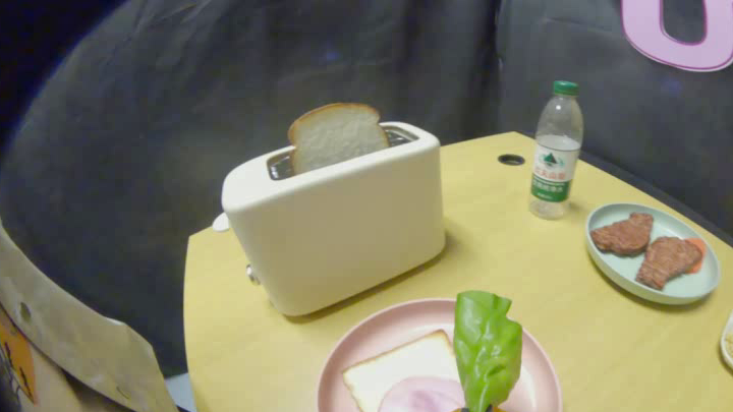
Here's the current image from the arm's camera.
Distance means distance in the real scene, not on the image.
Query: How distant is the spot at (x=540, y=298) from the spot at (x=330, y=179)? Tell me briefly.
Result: About 258mm apart.
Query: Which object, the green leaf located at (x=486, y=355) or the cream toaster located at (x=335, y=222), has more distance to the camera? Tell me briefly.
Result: The cream toaster, it's more distant.
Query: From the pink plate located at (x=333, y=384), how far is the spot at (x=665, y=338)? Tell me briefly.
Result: Somewhere around 347mm.
